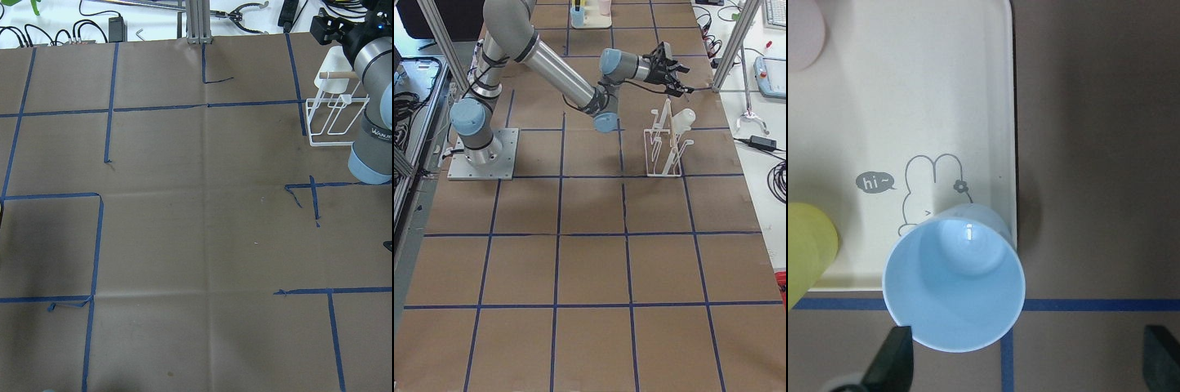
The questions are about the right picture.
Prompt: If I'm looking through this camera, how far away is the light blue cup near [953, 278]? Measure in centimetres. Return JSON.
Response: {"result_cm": 27}

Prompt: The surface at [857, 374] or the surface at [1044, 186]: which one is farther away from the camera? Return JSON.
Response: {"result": "surface at [857, 374]"}

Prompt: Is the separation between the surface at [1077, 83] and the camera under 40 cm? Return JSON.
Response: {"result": true}

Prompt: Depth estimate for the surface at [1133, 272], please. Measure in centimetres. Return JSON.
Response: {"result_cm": 28}

